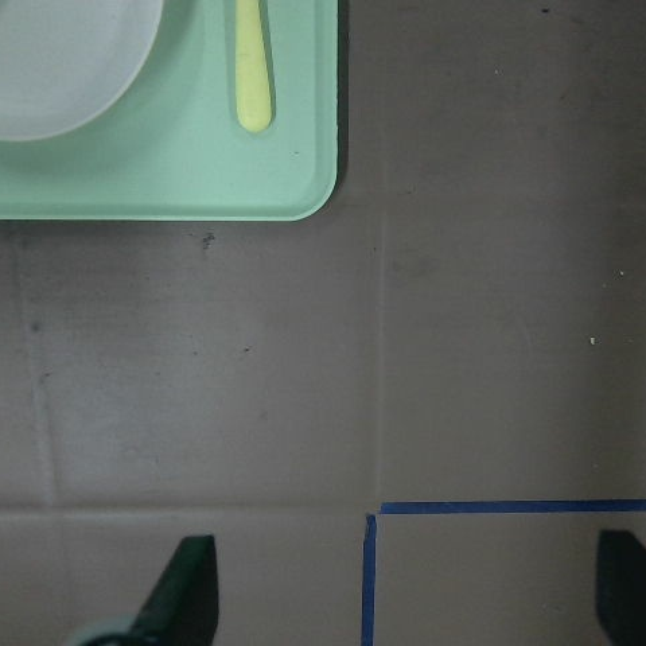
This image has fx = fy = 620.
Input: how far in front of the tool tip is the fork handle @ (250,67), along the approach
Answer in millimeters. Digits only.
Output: 260
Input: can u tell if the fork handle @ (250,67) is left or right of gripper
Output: left
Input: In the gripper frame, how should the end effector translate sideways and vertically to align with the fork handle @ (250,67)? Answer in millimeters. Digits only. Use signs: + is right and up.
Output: -81, 200
